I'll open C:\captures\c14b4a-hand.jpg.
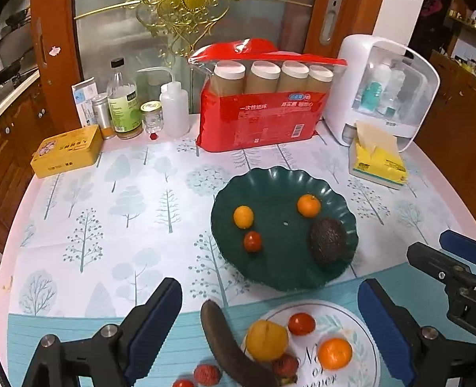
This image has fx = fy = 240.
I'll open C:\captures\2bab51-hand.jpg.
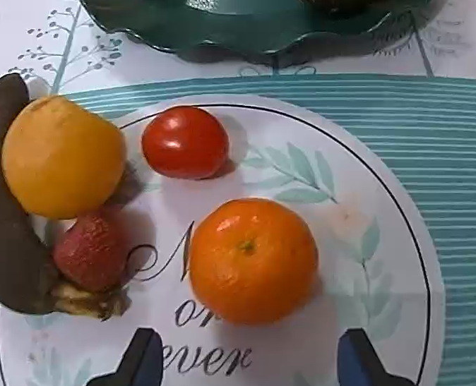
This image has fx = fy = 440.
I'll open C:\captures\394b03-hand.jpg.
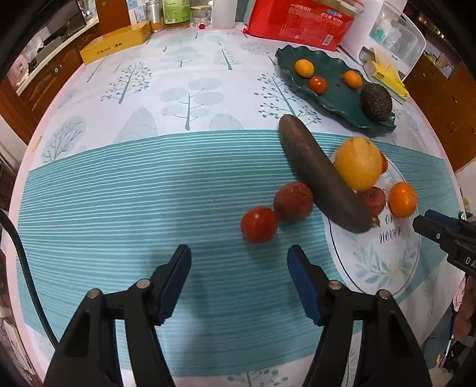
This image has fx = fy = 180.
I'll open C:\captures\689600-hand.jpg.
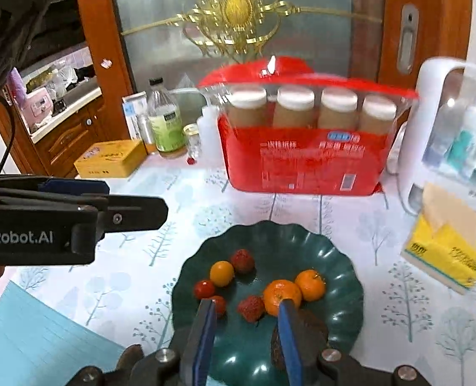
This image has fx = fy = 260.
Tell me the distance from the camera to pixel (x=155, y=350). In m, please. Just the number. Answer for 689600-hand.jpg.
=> 0.267
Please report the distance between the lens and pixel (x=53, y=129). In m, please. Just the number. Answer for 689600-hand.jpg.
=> 1.156
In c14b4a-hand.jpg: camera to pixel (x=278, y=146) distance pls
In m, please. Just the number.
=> 0.554
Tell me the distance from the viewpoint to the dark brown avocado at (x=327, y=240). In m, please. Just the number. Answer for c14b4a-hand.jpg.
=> 0.324
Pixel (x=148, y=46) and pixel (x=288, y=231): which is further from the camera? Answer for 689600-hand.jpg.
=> pixel (x=148, y=46)
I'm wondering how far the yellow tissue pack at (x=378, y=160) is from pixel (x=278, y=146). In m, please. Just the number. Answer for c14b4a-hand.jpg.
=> 0.230
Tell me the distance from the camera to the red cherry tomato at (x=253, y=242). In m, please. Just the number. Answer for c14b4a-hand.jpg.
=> 0.348
